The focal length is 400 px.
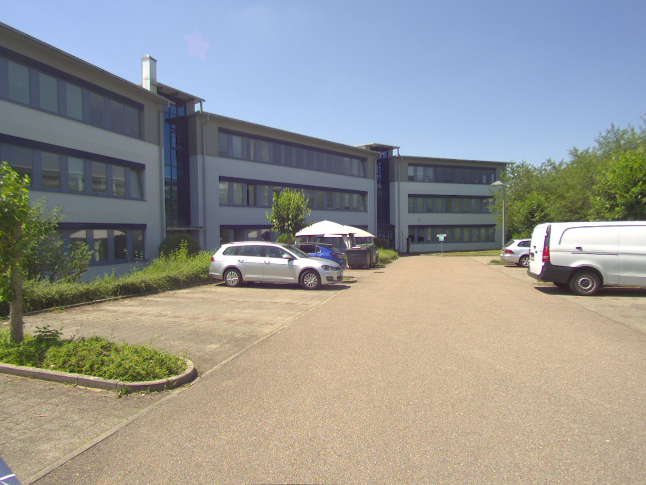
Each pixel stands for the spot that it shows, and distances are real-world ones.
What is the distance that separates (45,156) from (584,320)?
1923 cm

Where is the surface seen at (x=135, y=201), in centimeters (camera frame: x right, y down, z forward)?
(-1003, -210, 2080)

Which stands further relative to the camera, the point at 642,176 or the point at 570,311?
the point at 642,176

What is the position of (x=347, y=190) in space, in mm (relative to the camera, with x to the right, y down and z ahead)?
(2191, -4577, 37145)

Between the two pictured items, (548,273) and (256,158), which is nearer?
(548,273)

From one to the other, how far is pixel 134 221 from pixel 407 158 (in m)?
30.0

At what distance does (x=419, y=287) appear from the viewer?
1276cm

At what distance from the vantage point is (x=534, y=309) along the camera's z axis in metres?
8.53

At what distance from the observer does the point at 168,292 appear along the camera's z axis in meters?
11.5

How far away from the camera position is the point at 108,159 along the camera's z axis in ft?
62.6

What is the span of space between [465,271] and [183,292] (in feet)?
43.3

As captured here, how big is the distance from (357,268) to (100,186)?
47.6ft

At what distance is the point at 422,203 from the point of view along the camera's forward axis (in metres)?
44.1

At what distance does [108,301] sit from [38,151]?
1037 cm

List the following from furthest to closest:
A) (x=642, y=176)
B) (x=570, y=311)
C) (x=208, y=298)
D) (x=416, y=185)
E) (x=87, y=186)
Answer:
(x=416, y=185)
(x=87, y=186)
(x=642, y=176)
(x=208, y=298)
(x=570, y=311)

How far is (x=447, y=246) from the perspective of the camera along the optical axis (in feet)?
149

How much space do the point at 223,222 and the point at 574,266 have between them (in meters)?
20.9

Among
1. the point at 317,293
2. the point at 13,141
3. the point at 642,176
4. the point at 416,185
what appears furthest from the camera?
the point at 416,185

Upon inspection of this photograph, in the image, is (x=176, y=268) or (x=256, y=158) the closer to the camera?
(x=176, y=268)

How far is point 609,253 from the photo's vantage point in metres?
10.6

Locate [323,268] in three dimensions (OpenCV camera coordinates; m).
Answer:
(-0.01, 0.78, 12.37)

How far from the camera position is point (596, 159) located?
107 ft

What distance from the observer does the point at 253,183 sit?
28905 millimetres
